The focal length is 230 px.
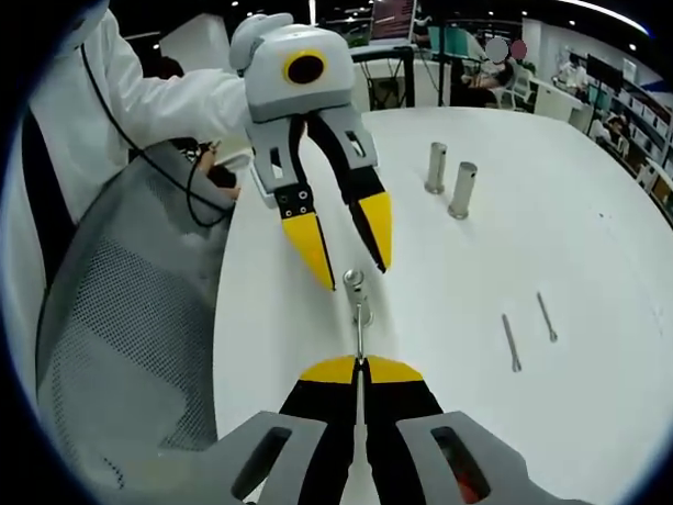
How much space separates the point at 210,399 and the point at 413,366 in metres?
0.226

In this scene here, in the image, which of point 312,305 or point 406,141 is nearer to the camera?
point 312,305

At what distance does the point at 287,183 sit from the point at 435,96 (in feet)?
6.790

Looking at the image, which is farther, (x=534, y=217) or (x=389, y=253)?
(x=534, y=217)

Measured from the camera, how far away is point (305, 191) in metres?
0.140

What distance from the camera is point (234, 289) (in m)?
0.231

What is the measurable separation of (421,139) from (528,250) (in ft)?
0.916

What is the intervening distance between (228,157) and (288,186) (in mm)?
994

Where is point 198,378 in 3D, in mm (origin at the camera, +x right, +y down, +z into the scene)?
(-156, 138, 202)

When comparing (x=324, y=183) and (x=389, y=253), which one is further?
(x=324, y=183)

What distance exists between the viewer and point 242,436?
0.045 metres

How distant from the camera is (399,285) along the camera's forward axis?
0.202 meters

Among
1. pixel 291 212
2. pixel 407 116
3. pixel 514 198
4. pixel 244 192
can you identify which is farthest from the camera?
pixel 407 116

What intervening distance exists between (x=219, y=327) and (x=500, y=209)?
34.7 centimetres

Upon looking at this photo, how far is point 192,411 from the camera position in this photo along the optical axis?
0.176 m

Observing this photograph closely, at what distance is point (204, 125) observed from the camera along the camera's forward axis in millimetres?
216

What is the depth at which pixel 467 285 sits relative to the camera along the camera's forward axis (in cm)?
18.8

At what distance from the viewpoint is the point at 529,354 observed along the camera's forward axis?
0.133m

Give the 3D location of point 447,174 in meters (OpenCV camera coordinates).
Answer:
(0.158, -0.114, 0.299)

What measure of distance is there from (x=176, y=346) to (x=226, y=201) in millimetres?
224

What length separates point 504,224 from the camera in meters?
0.225

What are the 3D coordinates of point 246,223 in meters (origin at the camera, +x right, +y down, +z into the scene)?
(-0.120, -0.039, 0.297)

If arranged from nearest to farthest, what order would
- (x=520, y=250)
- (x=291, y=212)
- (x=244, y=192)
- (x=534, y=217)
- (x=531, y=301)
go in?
1. (x=291, y=212)
2. (x=531, y=301)
3. (x=520, y=250)
4. (x=534, y=217)
5. (x=244, y=192)
